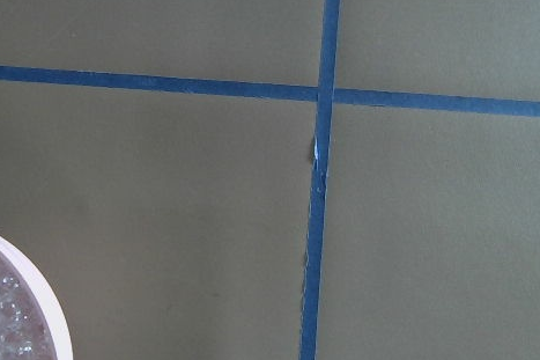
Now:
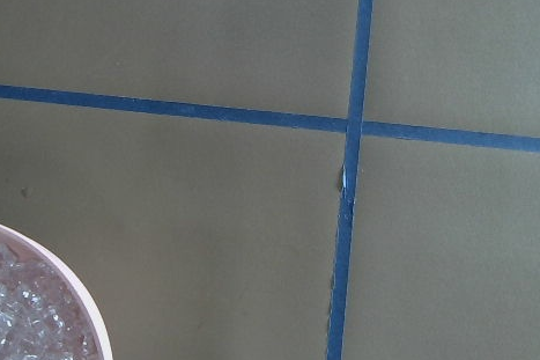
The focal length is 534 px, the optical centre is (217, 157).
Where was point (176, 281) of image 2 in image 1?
[142, 263]
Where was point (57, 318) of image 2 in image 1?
[14, 306]
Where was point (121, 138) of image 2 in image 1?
[80, 115]
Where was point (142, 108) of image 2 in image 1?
[101, 82]
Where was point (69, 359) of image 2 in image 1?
[28, 348]
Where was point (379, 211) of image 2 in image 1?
[354, 183]
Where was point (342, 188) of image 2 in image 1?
[314, 160]
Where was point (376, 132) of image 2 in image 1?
[348, 100]
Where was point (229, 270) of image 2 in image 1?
[197, 250]
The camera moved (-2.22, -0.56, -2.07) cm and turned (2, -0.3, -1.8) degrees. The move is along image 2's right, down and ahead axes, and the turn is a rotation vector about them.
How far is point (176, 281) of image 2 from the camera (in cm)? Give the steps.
In image 1: (142, 263)
Lens distortion: small
Without the rotation = (142, 263) rotated by (-2, 0.3, 1.8) degrees = (141, 280)
Parallax in x = 141 - 176 = -35 px
Pixels from centre = 141 - 217 = -76 px
Depth = (focal length * move right - pixels from centre * move ahead) / parallax = (534 * (-2.22) - (-76) * (-2.07)) / (-35) = (-1185.48 - 157.32) / (-35) = -1342.8 / (-35) = 38.4 cm
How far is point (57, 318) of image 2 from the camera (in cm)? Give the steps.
In image 1: (14, 306)
Lens distortion: small
Without the rotation = (14, 306) rotated by (-2, 0.3, 1.8) degrees = (10, 319)
Parallax in x = 10 - 57 = -47 px
Pixels from centre = 10 - 217 = -207 px
Depth = (focal length * move right - pixels from centre * move ahead) / parallax = (534 * (-2.22) - (-207) * (-2.07)) / (-47) = (-1185.48 - 428.49) / (-47) = -1613.97 / (-47) = 34.3 cm
